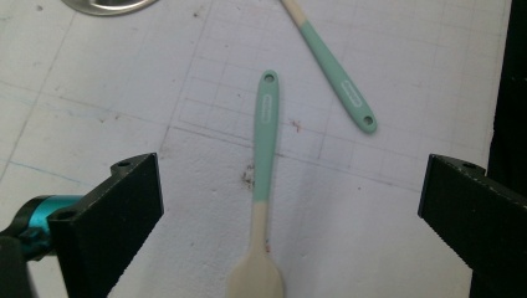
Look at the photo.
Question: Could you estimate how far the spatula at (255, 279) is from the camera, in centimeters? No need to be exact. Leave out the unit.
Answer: 20

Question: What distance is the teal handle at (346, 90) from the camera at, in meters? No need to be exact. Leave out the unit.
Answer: 0.21

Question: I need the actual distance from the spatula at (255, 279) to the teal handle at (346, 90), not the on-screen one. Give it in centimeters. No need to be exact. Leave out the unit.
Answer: 16

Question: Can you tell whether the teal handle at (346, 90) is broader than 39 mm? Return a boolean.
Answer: False

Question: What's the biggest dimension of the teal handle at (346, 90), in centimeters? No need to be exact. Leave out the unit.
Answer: 11

